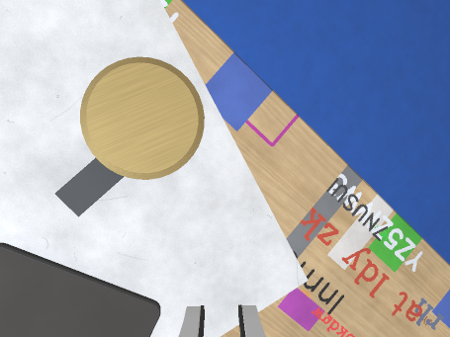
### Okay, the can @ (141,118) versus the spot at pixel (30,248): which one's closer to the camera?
can @ (141,118)

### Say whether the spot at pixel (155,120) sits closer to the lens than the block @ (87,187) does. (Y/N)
Y

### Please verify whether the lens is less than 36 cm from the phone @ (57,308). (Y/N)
Y

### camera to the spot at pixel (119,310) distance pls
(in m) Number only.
0.285

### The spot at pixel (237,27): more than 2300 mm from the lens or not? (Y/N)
N

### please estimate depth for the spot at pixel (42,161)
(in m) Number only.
0.271

